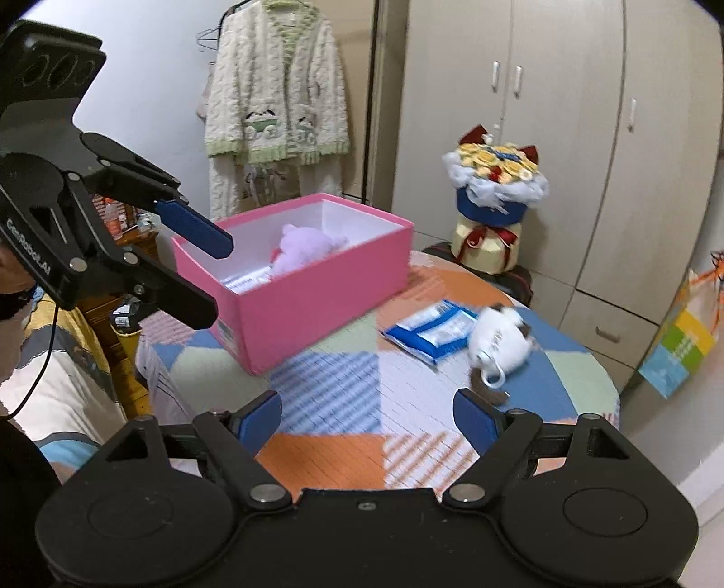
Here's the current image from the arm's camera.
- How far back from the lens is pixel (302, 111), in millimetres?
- 1065 mm
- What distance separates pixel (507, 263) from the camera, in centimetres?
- 87.1 cm
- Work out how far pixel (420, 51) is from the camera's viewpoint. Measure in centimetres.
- 84.3 cm
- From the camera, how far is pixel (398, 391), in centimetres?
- 36.6 cm
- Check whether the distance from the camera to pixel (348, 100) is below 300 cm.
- Yes
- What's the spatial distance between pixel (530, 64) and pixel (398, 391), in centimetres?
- 99.5 cm
